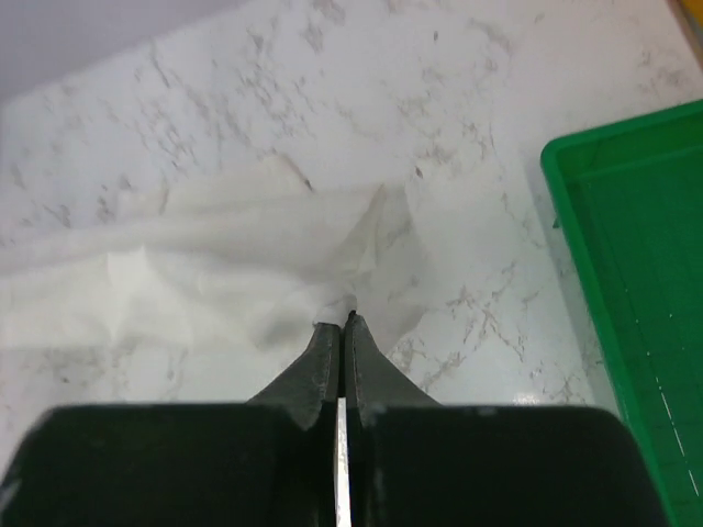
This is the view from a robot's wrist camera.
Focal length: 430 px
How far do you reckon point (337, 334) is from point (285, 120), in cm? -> about 46.0 cm
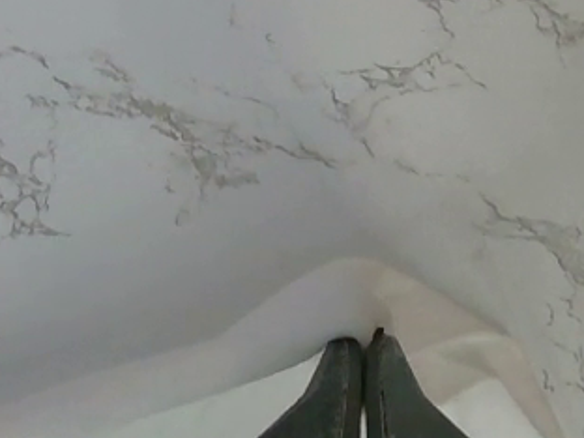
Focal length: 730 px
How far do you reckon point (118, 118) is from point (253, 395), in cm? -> about 11.3 cm
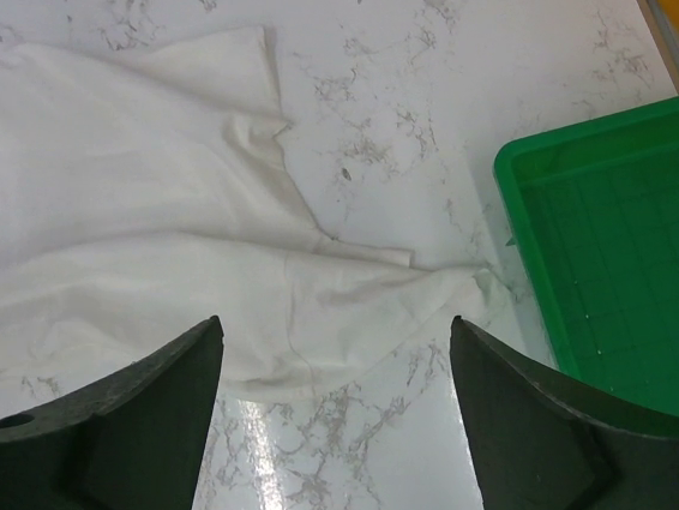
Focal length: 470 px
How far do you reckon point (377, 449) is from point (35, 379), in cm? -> about 31.0 cm
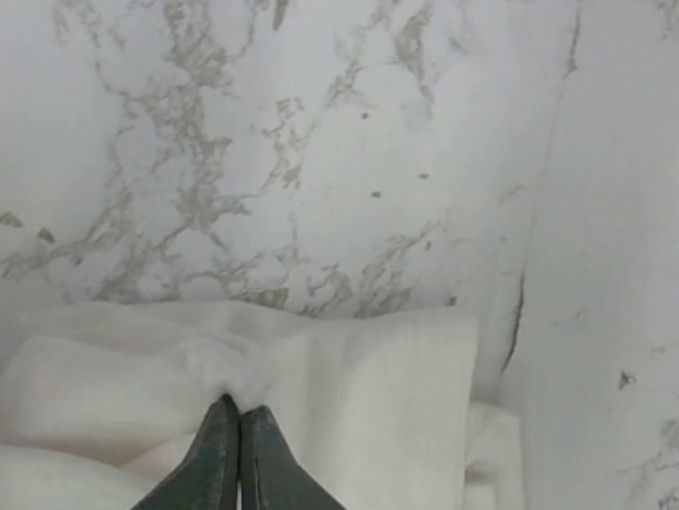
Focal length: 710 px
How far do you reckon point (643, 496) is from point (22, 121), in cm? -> about 33.4 cm
